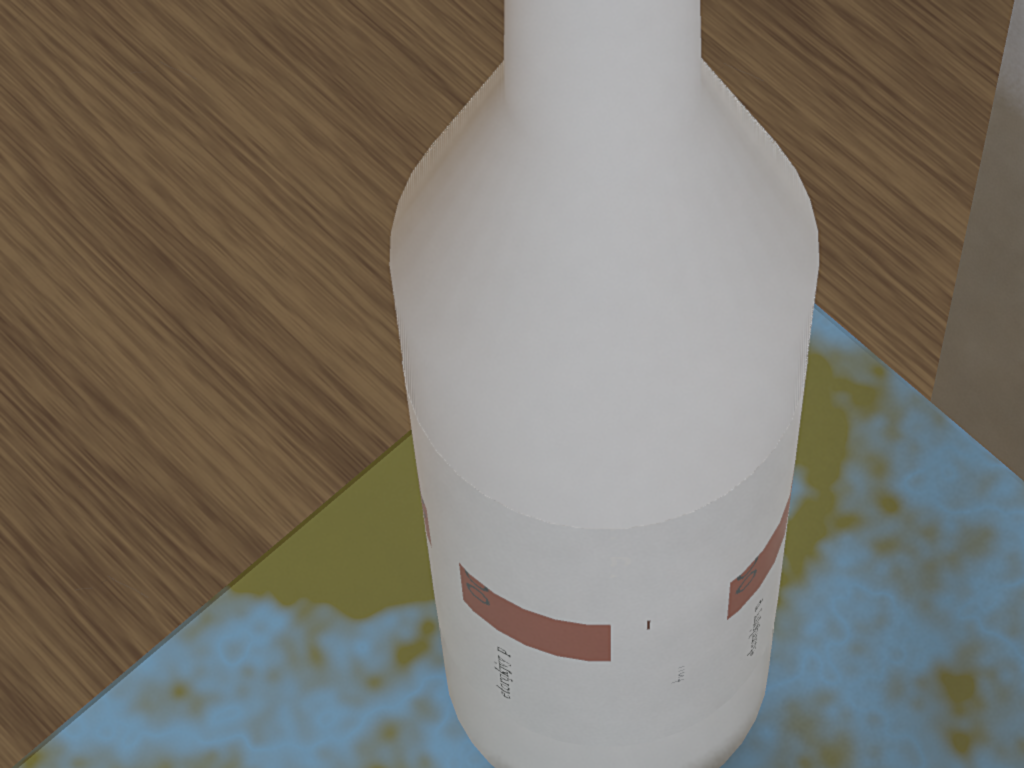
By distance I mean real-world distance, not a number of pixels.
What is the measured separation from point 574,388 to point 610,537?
0.164 ft

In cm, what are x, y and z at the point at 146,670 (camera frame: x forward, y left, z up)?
(67.0, 8.6, -6.7)

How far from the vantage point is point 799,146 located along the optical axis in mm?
1682

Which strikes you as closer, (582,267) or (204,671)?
(582,267)

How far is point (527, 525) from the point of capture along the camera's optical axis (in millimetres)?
523

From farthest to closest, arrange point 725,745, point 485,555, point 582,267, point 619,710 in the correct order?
point 725,745
point 619,710
point 485,555
point 582,267

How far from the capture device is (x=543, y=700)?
23.54 inches

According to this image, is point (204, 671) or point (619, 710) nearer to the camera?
point (619, 710)

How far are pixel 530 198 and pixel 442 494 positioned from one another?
98mm

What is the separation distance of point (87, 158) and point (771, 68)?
41.2cm

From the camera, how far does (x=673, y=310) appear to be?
0.47m

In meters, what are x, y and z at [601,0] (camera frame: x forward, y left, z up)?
(0.414, -0.013, 0.056)

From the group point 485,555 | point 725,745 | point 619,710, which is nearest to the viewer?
point 485,555

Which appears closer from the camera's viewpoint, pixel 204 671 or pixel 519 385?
pixel 519 385

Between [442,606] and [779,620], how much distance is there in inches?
4.02

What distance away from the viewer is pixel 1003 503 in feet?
2.24

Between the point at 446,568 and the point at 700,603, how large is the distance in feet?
0.18

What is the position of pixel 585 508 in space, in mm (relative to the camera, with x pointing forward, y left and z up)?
(510, -13, -22)

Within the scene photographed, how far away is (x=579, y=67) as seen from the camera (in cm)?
42.9

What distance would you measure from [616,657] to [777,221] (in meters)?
0.12

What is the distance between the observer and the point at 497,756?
64.7 centimetres

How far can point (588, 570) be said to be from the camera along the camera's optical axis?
53.4 cm

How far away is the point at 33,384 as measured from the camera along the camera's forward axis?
162.3 centimetres
